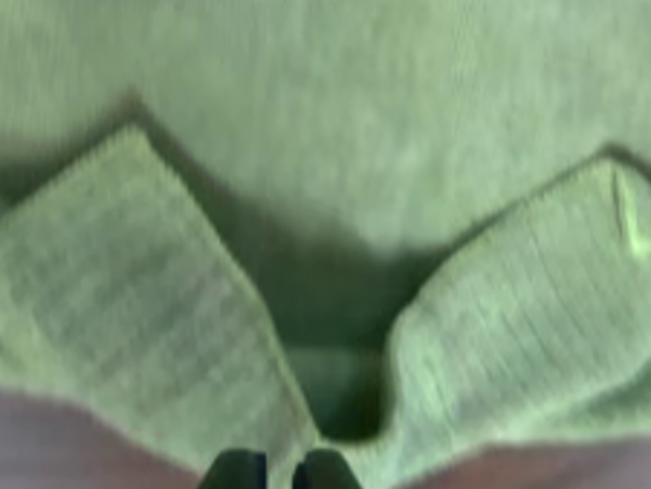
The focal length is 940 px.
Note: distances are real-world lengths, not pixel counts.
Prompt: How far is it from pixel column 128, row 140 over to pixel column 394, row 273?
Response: 98 mm

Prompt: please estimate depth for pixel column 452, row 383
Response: 292 mm

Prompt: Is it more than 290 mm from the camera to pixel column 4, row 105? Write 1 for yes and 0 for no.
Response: 0

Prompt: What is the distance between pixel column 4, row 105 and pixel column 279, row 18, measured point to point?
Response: 78 mm

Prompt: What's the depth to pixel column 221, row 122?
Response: 260 mm

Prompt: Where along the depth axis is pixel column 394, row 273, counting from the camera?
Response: 296 mm

